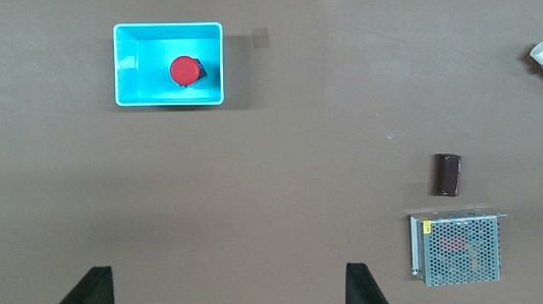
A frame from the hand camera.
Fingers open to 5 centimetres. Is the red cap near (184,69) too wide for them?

No

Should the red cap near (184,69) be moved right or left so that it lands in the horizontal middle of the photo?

right

